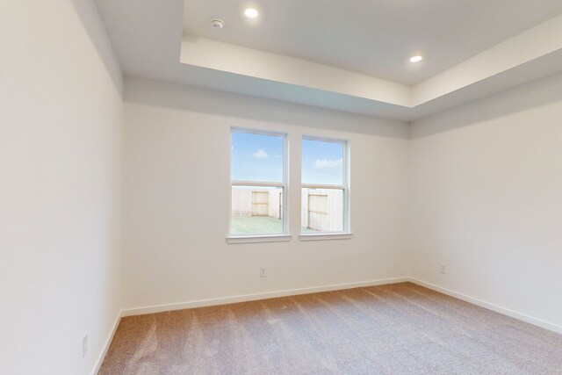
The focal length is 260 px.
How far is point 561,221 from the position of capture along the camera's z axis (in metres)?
2.65

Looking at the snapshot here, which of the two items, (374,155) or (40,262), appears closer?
(40,262)

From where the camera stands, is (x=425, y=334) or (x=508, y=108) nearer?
(x=425, y=334)

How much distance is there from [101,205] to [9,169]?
4.14ft

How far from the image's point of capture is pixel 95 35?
184 centimetres

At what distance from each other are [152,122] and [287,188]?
1833 mm

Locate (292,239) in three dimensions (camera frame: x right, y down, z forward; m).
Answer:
(0.16, 0.71, 3.61)

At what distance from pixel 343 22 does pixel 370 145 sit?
2.08 m

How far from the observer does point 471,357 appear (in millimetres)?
2193

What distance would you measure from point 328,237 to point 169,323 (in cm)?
224

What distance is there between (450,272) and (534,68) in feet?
8.52

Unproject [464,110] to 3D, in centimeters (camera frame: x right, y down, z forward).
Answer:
(248, -104, 357)

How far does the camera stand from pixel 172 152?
3053 millimetres

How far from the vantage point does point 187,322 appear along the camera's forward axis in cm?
271

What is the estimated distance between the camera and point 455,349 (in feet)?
7.55

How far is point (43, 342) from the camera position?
1161mm

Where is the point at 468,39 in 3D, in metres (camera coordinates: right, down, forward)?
(1.87, -1.48, 2.64)

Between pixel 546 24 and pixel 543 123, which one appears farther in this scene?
pixel 543 123

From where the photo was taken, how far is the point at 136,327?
260 centimetres

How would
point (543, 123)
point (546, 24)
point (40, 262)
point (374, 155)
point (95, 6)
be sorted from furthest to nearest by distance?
point (374, 155), point (543, 123), point (546, 24), point (95, 6), point (40, 262)

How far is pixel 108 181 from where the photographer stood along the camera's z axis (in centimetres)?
230

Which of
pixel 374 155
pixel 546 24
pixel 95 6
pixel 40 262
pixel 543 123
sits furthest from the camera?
pixel 374 155

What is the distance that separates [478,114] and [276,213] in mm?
2930
